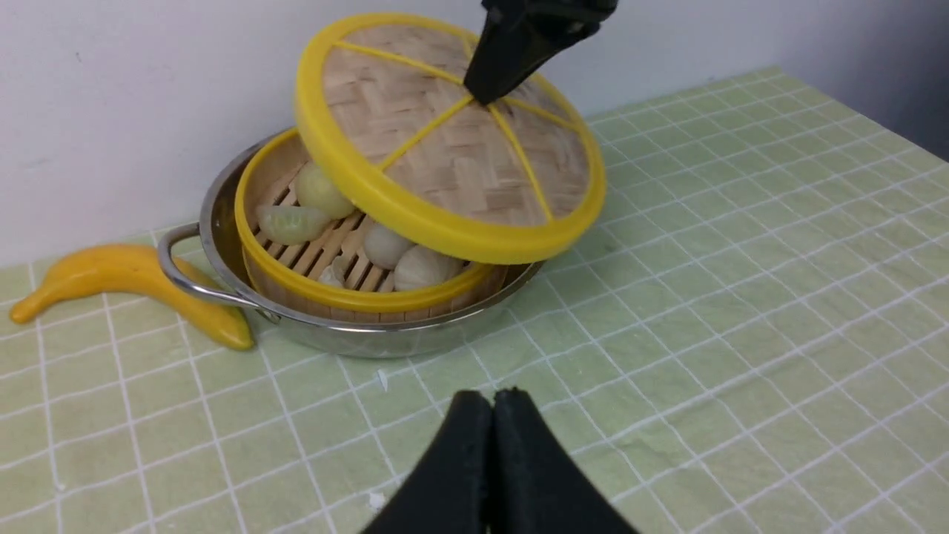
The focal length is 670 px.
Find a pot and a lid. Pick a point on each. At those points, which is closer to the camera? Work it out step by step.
Pot: at (394, 340), depth ≈ 45.8 cm
Lid: at (472, 175), depth ≈ 39.6 cm
Comparison: 39.6 < 45.8
Answer: lid
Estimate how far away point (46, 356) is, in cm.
47.7
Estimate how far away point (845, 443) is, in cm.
48.1
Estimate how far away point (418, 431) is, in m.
0.458
